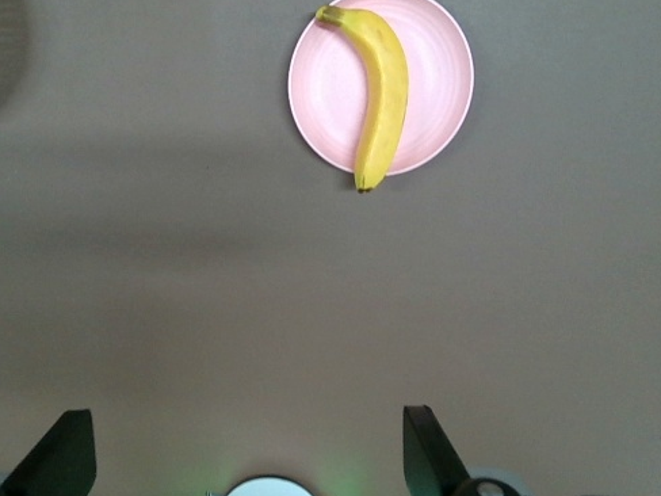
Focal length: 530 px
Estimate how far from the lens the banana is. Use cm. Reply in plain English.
The range from the camera to the banana is 54.3 centimeters.

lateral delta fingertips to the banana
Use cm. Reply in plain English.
The lateral shift required before the jaws line up with the banana is 12.1 centimeters right.

